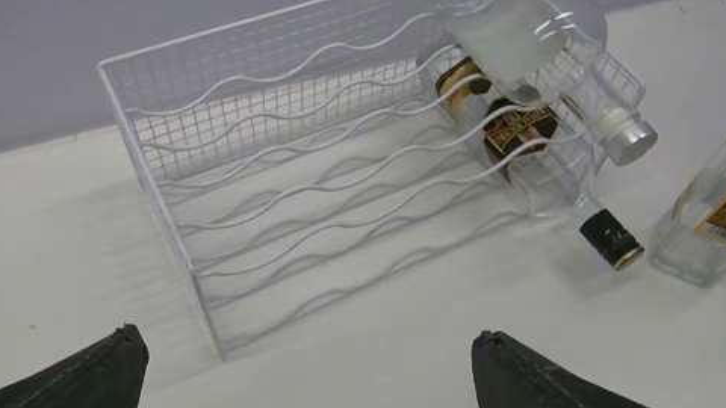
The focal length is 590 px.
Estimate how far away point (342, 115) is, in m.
0.618
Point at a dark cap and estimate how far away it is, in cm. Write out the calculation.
Position in the image: (601, 230)
Edges: (591, 218), (632, 262)
Size in the image = √((632 - 591)² + (262 - 218)²) = 60 px
Real size ≈ 4.9 cm
Distance = focal length · real size / size in the image = 590 · 4.9 / 60 = 48.2 cm
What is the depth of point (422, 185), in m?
0.577
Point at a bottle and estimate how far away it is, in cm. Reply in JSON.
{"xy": [551, 177], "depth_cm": 53.0}
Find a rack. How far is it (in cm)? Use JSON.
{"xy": [289, 139], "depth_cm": 60.1}
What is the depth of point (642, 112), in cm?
64.5
